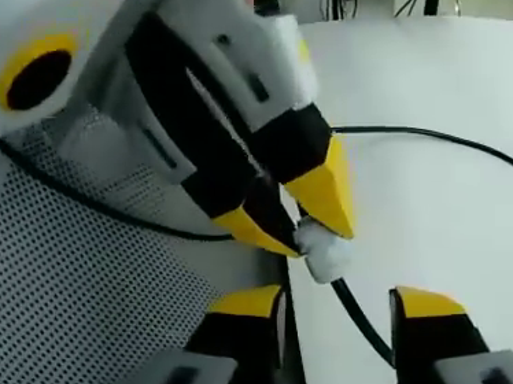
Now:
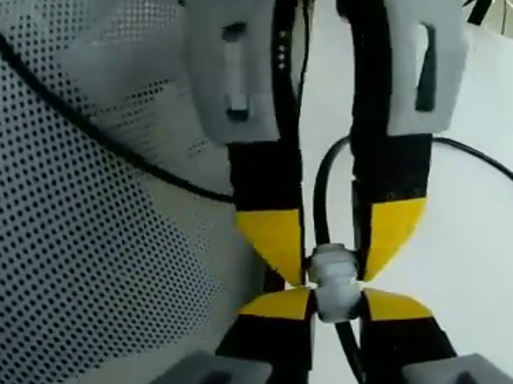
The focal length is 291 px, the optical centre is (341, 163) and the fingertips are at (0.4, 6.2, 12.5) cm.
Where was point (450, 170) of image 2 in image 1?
[423, 161]
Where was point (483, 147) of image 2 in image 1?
[453, 130]
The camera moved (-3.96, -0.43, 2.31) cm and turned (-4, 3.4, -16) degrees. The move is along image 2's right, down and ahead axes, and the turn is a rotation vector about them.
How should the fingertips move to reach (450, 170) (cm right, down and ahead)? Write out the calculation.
In image 1: (423, 161)
Lens distortion: small
Without the rotation = (423, 161) rotated by (4, -3.4, 16) degrees = (405, 161)
Disparity in x = 405 - 450 = -45 px
Pixels from centre = 405 - 341 = 64 px
Depth = (focal length * move right - pixels from centre * move ahead) / disparity = (291 * (-3.96) - 64 * 2.31) / (-45) = (-1152.36 - 147.84) / (-45) = -1300.2 / (-45) = 28.9 cm
Right of the camera ~ 11.4 cm
Down from the camera ~ 0.7 cm
Offset = (right, down, depth) - fingertips = (11.4, 0.7, 28.9) - (0.4, 6.2, 12.5) = (11.0, -5.5, 16.4) cm
Between the fingers? no
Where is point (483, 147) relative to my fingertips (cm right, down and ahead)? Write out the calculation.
In image 1: (453, 130)
Lens distortion: too large to triangulate
Depth by eye ~ 30.9 cm
Right of the camera ~ 16.5 cm
Down from the camera ~ -1.9 cm
Offset = (right, down, depth) - fingertips = (16.5, -1.9, 30.9) - (0.4, 6.2, 12.5) = (16.1, -8.1, 18.4) cm
Between the fingers? no
